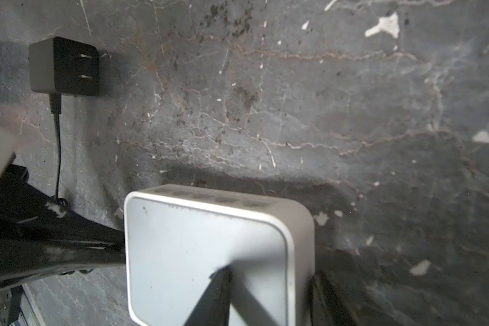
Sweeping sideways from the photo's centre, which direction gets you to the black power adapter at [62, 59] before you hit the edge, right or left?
Left

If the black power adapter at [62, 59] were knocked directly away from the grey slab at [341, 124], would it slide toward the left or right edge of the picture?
Left

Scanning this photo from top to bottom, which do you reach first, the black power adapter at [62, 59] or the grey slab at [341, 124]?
The black power adapter

